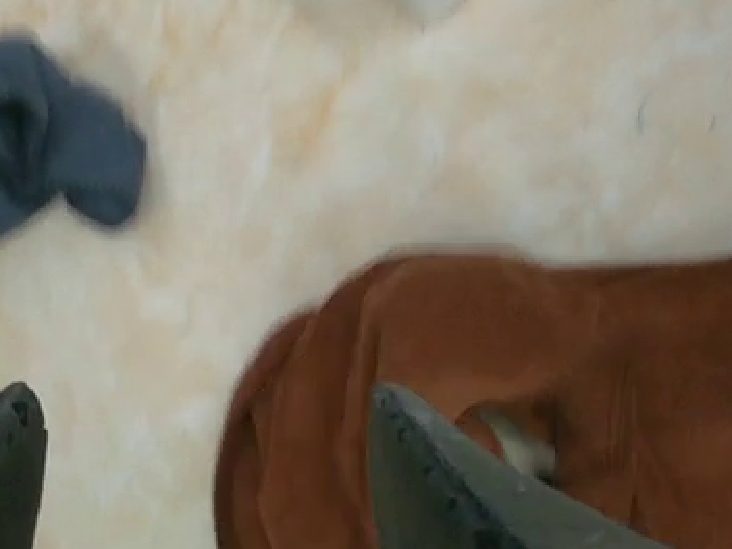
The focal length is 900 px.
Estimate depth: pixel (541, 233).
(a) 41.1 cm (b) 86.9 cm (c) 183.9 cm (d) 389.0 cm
a
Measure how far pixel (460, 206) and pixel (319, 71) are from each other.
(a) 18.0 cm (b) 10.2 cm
b
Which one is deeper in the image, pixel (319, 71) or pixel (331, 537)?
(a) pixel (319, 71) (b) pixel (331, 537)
a
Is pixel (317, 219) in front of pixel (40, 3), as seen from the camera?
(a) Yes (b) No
a
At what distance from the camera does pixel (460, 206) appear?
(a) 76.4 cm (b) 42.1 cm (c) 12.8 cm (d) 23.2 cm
b
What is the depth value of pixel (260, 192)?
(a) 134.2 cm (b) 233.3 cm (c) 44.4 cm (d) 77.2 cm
c
